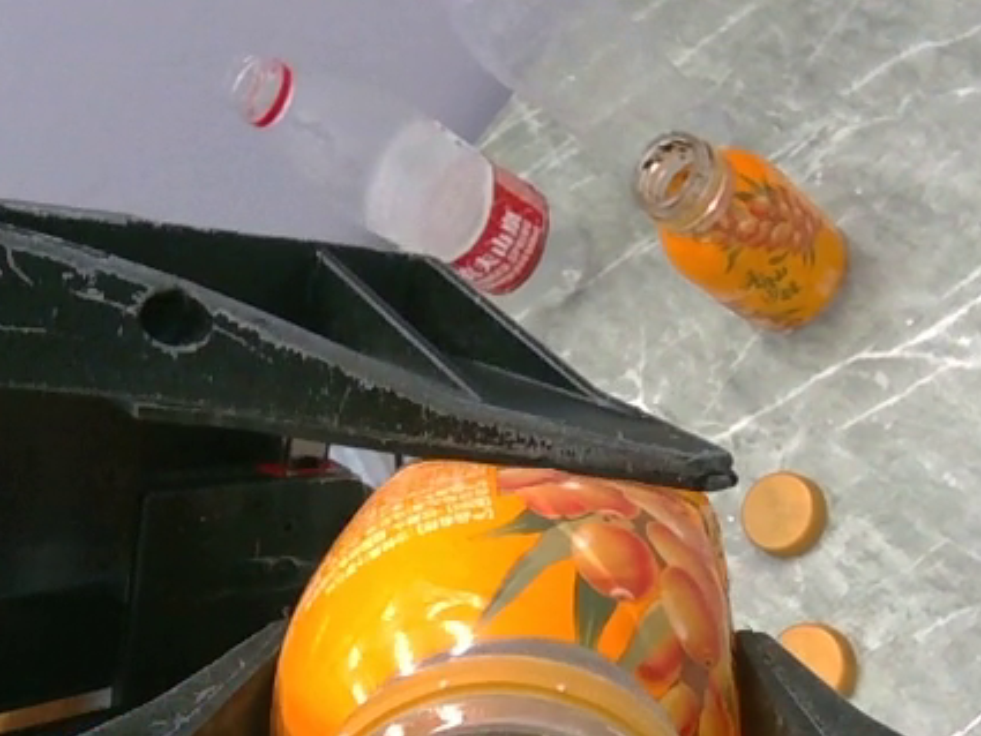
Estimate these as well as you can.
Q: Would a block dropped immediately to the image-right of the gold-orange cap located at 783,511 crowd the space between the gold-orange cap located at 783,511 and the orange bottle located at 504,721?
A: No.
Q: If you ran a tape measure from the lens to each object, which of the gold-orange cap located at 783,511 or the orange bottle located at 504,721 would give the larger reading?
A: The gold-orange cap.
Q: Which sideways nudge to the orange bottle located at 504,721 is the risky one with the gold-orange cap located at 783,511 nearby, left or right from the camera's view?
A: Right.
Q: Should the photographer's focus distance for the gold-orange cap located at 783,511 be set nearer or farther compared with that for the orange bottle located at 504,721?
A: Farther.
